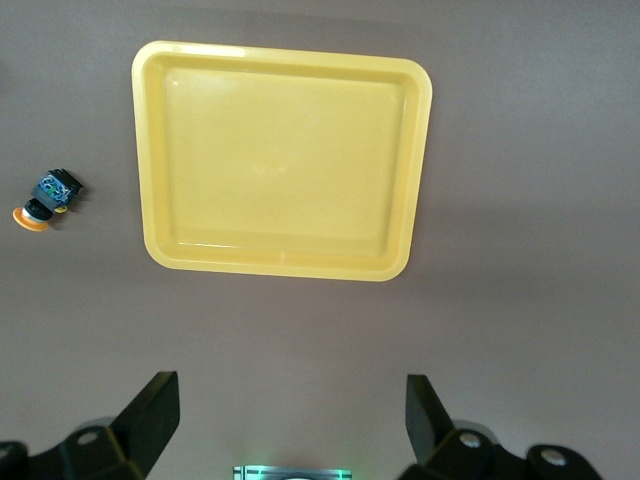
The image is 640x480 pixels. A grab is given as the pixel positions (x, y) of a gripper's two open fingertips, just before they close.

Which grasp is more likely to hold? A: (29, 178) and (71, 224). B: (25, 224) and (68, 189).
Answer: A

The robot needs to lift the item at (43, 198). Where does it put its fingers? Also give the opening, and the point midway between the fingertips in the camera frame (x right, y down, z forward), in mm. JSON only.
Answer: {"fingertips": [[51, 232], [52, 164]], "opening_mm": 90, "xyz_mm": [-343, -54, 486]}

